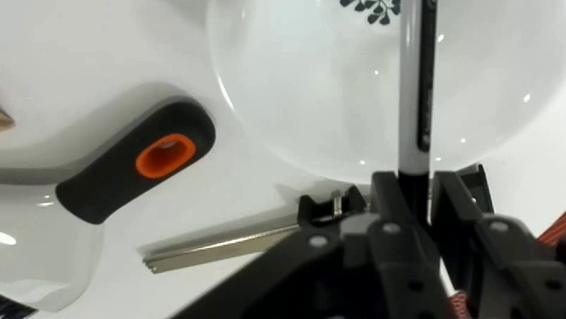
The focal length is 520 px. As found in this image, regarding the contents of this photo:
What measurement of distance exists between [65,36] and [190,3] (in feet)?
0.225

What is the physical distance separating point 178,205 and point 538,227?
10.17 inches

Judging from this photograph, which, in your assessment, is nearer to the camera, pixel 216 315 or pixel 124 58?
pixel 216 315

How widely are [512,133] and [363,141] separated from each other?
6.9cm

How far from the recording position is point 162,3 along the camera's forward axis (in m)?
0.257

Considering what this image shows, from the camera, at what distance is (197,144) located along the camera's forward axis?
29.0 cm

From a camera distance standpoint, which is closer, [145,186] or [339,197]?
[145,186]

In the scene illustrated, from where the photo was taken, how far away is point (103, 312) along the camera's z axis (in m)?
0.459

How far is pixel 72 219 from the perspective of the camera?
331 millimetres

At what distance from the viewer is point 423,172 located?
0.498 feet

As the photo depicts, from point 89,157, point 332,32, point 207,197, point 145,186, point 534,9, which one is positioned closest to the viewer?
point 534,9

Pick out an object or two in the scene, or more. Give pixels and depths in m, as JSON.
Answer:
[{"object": "marker", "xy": [418, 56], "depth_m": 0.135}, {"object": "bowl", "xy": [287, 63], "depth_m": 0.252}]

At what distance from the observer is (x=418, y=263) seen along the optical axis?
10.4 cm

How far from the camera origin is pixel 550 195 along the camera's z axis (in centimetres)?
34.3

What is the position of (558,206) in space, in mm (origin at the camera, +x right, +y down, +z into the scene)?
(194, 33, 351)

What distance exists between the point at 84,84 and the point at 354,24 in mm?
152

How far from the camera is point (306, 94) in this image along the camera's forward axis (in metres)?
0.255

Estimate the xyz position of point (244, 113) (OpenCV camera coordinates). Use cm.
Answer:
(-1.6, -2.0, 22.2)
